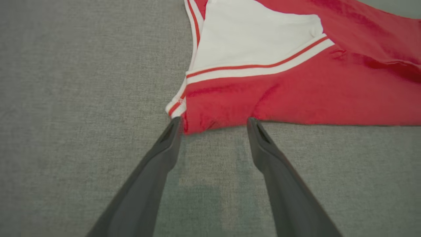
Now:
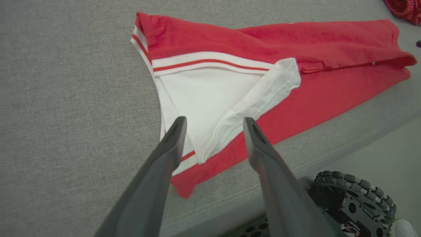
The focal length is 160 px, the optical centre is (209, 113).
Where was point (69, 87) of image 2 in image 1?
[112, 154]
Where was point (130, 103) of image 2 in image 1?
[181, 197]
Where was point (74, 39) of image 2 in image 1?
[135, 88]
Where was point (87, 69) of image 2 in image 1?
[139, 134]
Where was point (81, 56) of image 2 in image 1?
[137, 113]
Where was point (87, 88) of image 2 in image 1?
[132, 161]
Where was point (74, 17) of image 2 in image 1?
[143, 60]
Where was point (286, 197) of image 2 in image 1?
on the gripper
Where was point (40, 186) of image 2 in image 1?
out of view
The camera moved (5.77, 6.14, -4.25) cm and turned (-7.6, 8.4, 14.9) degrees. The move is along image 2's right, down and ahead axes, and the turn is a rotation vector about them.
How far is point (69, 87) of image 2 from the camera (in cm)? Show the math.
Same point in image 1: (112, 154)
Lens distortion: too large to triangulate
Estimated depth ~ 15.3 cm
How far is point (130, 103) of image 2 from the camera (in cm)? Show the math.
Same point in image 1: (181, 197)
Lens distortion: small
Without the rotation = (181, 197) rotated by (7.6, -8.4, -14.9) degrees = (178, 181)
Disparity in y = 181 - 103 = 78 px
Pixels from centre = 181 - 113 = 68 px
Depth = (focal length * move down - pixels from centre * move ahead) / disparity = (160 * 6.14 - 68 * (-4.25)) / 78 = (982.4 - (-289)) / 78 = 1271.4 / 78 = 16.3 cm
